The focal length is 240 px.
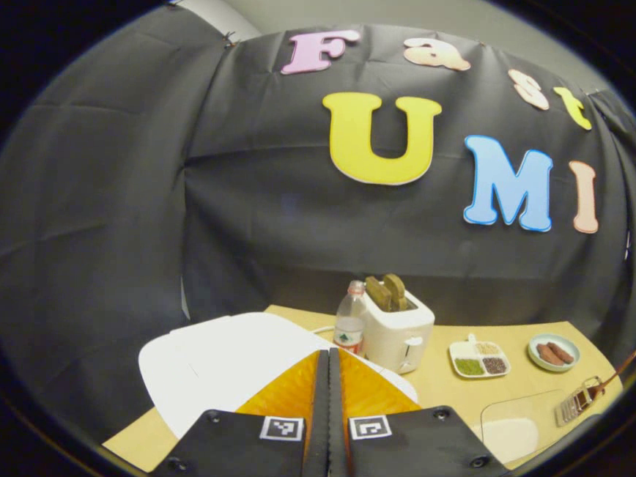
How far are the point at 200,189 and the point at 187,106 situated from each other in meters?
0.419

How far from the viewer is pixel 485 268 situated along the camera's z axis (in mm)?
571

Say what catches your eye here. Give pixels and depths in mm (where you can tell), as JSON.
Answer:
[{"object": "white toaster", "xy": [400, 333], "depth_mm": 379}, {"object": "white rice cooker", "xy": [217, 360]}, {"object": "water bottle", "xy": [350, 325]}, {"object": "wooden table", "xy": [445, 393], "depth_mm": 333}]

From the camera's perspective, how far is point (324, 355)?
13.2 centimetres

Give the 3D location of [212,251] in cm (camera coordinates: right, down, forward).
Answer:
(-37.5, 5.0, 77.2)

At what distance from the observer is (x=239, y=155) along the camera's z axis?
0.707 meters

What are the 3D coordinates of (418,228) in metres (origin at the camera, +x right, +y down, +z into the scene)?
(0.281, -0.035, 0.616)

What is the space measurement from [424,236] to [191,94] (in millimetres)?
1070

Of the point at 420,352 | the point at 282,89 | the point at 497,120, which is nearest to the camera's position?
the point at 420,352

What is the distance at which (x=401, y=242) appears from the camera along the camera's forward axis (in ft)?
2.071

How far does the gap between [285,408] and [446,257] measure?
65.6cm

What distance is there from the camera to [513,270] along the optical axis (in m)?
0.540

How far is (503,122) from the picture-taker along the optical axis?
0.492 m

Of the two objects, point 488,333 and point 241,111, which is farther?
point 241,111

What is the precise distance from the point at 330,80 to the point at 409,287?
2.626ft

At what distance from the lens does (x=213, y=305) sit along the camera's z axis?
0.809 m

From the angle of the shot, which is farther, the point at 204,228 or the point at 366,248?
the point at 204,228

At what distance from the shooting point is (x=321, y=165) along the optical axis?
64.7cm
